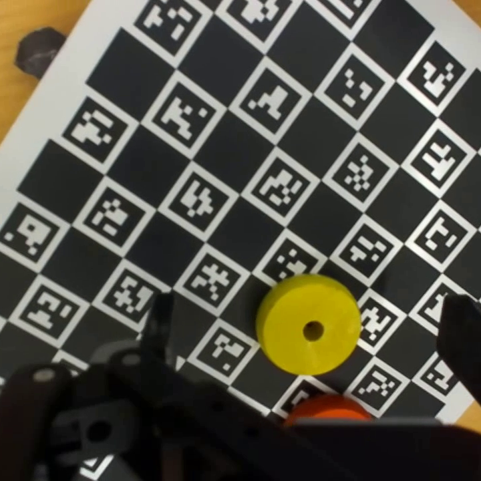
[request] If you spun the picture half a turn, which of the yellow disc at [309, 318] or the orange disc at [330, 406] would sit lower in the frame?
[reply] The yellow disc
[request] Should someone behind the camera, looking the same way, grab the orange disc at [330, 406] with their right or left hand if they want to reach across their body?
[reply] Left
